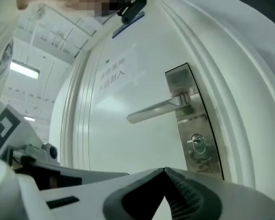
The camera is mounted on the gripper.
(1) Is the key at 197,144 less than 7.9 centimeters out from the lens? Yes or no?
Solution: No
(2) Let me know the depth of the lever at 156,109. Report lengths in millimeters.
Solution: 175 millimeters
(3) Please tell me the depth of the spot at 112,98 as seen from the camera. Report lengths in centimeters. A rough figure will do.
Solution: 40 centimeters
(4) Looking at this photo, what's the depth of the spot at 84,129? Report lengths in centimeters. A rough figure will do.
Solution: 51 centimeters
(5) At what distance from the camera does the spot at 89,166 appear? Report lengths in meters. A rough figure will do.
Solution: 0.42 meters
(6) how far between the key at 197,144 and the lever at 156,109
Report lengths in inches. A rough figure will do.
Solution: 4 inches
